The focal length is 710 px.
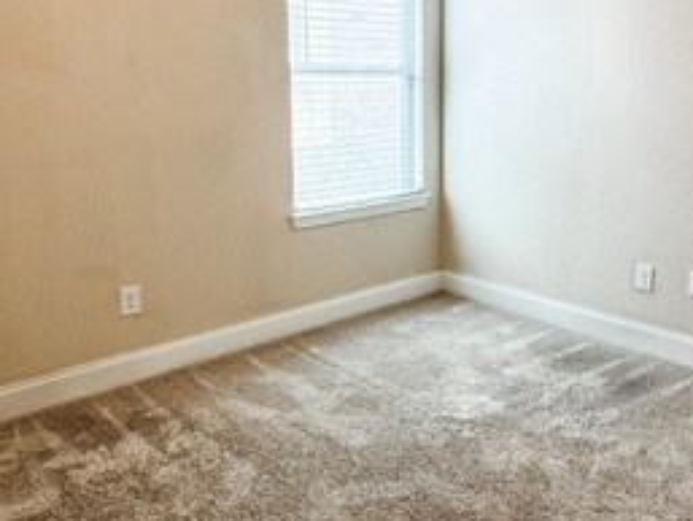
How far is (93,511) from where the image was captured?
224cm

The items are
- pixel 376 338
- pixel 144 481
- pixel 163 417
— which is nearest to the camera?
pixel 144 481

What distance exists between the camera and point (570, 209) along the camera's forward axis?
331 cm

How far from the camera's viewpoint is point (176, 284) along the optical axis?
319 cm

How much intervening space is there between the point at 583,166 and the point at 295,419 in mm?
1709

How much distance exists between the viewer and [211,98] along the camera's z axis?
3117 mm

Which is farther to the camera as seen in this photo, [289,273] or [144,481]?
[289,273]

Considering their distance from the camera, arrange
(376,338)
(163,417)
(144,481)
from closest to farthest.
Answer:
(144,481), (163,417), (376,338)

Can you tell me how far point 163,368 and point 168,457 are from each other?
29.0 inches

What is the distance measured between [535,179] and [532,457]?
5.11ft

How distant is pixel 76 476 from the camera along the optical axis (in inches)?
96.1

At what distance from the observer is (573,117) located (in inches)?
126

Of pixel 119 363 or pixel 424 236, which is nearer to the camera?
pixel 119 363

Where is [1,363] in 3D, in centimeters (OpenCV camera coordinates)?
(-123, 35, 284)

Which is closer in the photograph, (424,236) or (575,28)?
(575,28)

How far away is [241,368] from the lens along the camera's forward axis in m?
3.20

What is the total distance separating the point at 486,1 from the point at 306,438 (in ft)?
7.55

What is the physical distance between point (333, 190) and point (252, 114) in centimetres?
62

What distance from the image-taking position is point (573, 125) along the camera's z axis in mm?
3208

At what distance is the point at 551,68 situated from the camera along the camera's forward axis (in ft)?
10.7

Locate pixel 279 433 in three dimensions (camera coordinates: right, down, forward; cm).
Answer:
(-21, 59, 262)

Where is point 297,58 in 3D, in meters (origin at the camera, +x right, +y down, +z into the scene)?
(-0.21, -0.97, 3.36)

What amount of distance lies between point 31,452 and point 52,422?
22cm
